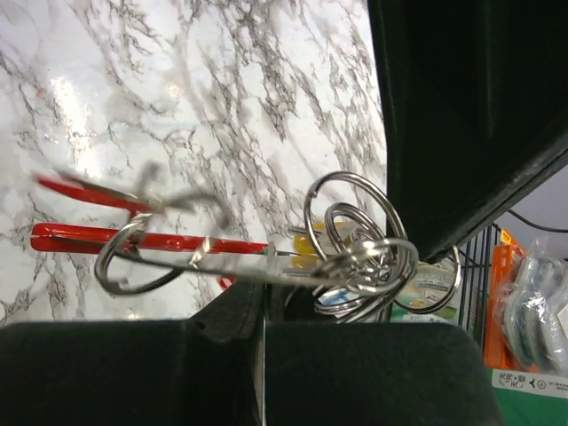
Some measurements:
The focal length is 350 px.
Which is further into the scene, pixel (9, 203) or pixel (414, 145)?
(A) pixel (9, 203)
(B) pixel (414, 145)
A
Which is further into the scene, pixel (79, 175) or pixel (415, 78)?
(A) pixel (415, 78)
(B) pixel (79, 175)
B
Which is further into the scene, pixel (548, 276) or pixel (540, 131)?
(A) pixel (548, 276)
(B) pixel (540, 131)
A
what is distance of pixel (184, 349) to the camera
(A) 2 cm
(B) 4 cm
B
